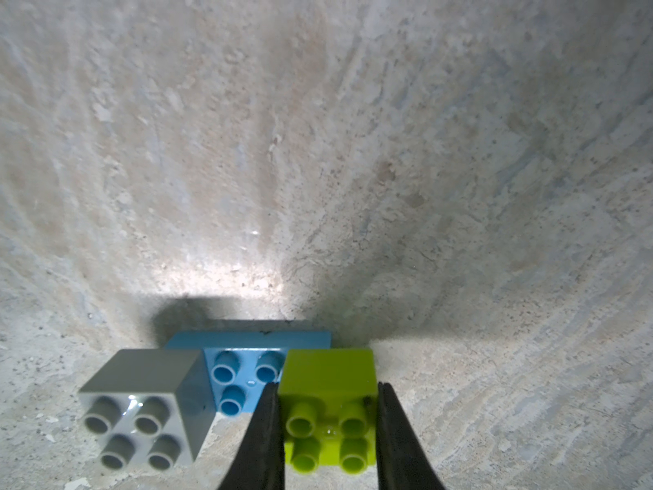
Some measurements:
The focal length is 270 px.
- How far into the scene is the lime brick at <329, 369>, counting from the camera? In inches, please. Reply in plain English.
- From the lens, the lime brick at <329, 369> is about 3.5 in away.
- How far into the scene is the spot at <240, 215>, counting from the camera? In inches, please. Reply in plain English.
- From the lens, the spot at <240, 215> is about 3.8 in away.
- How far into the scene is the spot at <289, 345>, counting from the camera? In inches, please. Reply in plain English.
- From the lens, the spot at <289, 345> is about 4.1 in away.
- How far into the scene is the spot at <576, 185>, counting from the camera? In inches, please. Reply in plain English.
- From the lens, the spot at <576, 185> is about 3.5 in away.
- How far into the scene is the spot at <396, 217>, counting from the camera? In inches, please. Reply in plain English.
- From the lens, the spot at <396, 217> is about 3.7 in away.
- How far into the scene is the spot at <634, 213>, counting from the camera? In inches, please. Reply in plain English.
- From the lens, the spot at <634, 213> is about 3.6 in away.
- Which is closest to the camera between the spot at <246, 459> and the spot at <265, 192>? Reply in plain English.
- Looking at the spot at <246, 459> and the spot at <265, 192>, what sits nearer the lens is the spot at <246, 459>.
